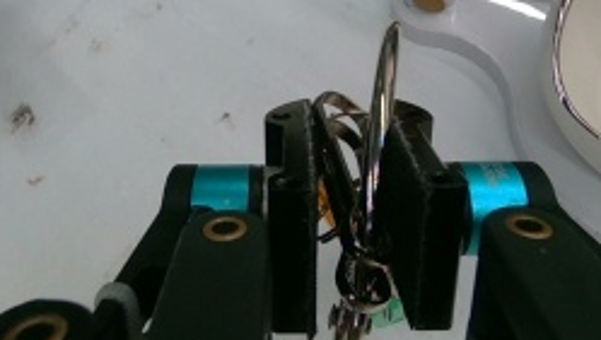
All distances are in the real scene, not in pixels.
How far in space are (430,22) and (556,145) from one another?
0.10 meters

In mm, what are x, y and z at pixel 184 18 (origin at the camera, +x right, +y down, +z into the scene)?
(-84, -111, 371)

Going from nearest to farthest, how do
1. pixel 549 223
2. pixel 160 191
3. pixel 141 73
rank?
1. pixel 549 223
2. pixel 160 191
3. pixel 141 73

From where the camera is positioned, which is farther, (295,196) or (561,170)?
(561,170)

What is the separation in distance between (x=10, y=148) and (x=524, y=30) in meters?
0.34

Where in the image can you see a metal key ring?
[382,109]

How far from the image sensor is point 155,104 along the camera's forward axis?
1.144 ft

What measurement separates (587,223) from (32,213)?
1.055 ft

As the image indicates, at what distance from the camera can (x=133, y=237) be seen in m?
0.32

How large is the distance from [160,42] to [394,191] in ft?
1.03

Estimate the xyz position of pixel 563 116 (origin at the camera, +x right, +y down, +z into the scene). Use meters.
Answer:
(0.113, -0.023, 0.226)

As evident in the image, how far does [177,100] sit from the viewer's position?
0.35m

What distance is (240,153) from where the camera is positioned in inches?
12.67

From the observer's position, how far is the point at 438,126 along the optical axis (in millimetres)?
301

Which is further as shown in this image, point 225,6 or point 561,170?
point 225,6

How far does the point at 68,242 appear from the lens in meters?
0.33

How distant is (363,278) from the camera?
0.10 m

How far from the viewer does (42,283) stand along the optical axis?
12.57 inches
